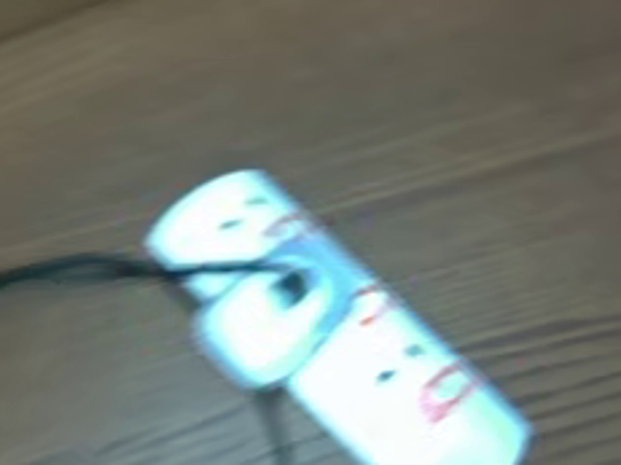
How far from the camera would you say the surface at (47, 428) is, in mm? Tell me briefly.

The surface at (47, 428) lies at roughly 451mm from the camera.

Which sits closer to the camera, the surface at (436, 388) or the surface at (544, 36), in this frame? Use a full sentence.

Between the surface at (436, 388) and the surface at (544, 36), the one that comes first in depth is the surface at (436, 388).

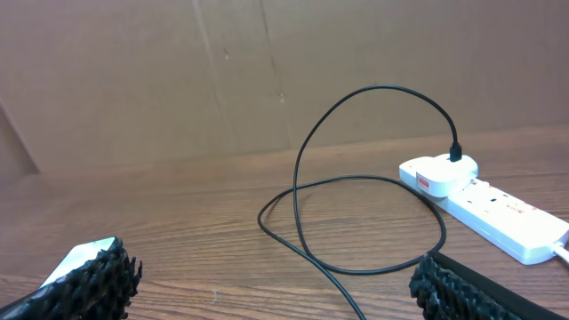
How far from the camera would you say the surface at (308, 222) is, in mm? Tell me briefly.

The surface at (308, 222) lies at roughly 410mm from the camera.

Which sits closer to the camera, the surface at (376, 204) or the surface at (42, 31), in this frame? Use a full sentence.

Between the surface at (376, 204) and the surface at (42, 31), the one that comes first in depth is the surface at (376, 204).

